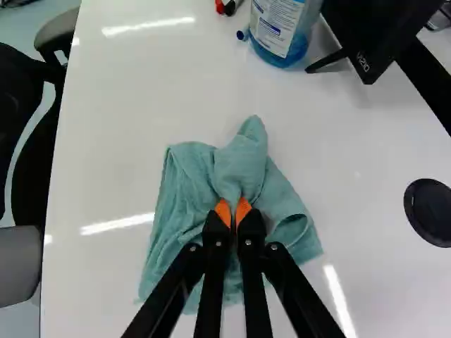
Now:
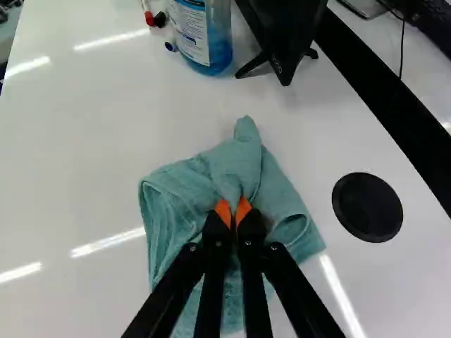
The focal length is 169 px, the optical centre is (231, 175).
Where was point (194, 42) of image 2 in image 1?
[278, 32]
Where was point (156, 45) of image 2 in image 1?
[225, 32]
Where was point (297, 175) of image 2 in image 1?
[369, 174]
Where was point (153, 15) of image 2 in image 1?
[224, 2]
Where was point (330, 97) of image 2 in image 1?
[400, 101]
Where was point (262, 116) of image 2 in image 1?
[333, 112]
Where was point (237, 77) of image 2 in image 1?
[307, 71]
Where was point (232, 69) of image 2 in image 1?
[303, 64]
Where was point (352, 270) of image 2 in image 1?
[421, 270]
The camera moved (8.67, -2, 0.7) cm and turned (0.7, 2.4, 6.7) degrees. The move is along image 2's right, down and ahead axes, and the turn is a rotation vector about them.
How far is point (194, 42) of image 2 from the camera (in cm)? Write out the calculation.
Same point in image 1: (278, 32)
Lens distortion: small
With the camera's turn undone = (278, 32) rotated by (-0.7, -2.4, -6.7) degrees = (254, 33)
Parallax in x = 254 - 194 = 60 px
Pixels from centre = 254 - 231 = 23 px
Depth = (focal length · move right - pixels from centre · move ahead) / parallax = (169 · 8.67 - 23 · 0.7) / 60 = (1465.23 - 16.1) / 60 = 1449.13 / 60 = 24.2 cm
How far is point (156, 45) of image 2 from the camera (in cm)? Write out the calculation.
Same point in image 1: (225, 32)
Lens distortion: small
With the camera's turn undone = (225, 32) rotated by (-0.7, -2.4, -6.7) degrees = (202, 37)
Parallax in x = 202 - 156 = 46 px
Pixels from centre = 202 - 231 = -29 px
Depth = (focal length · move right - pixels from centre · move ahead) / parallax = (169 · 8.67 - (-29) · 0.7) / 46 = (1465.23 - (-20.3)) / 46 = 1485.53 / 46 = 32.3 cm
